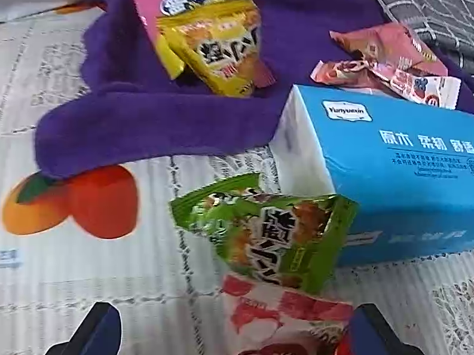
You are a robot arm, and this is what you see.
the on-screen vertical direction for getting the blue box at (428,183) to the green snack pack is down
If the robot picked up the green snack pack, it would carry it to the blue box at (428,183) by moving it to the right in the frame.
